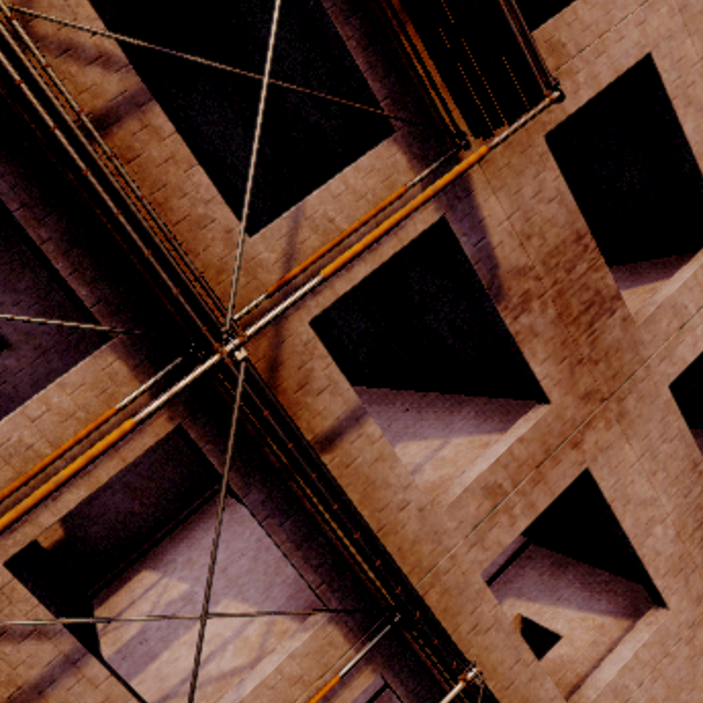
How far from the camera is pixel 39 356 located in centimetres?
1340

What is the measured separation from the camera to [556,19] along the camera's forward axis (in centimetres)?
893

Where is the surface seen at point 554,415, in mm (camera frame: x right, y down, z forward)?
(2696, 923, 8902)

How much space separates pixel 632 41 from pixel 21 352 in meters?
11.9

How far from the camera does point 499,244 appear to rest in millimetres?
8536

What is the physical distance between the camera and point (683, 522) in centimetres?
995

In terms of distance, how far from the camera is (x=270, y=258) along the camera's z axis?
23.8 ft

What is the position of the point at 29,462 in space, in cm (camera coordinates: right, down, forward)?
(-316, 111, 614)

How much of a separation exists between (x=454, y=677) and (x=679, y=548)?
15.0ft

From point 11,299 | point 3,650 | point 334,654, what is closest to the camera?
point 3,650

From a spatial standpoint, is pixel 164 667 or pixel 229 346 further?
pixel 164 667

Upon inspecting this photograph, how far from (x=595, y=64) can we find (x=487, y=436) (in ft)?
17.0

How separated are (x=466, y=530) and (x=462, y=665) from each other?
2.23 m

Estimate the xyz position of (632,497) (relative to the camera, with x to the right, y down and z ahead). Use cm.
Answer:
(402, 217, 950)

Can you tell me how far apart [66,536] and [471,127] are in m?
11.4

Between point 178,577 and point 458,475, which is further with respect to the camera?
point 178,577

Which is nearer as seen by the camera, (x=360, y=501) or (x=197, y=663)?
(x=197, y=663)

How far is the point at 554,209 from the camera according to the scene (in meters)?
8.91

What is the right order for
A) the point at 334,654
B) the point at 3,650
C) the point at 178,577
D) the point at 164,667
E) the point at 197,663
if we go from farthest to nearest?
the point at 178,577
the point at 164,667
the point at 334,654
the point at 3,650
the point at 197,663

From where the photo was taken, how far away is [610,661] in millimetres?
9610

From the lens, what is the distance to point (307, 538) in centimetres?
736

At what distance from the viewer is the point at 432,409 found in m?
12.0

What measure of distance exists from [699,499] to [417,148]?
22.3 feet
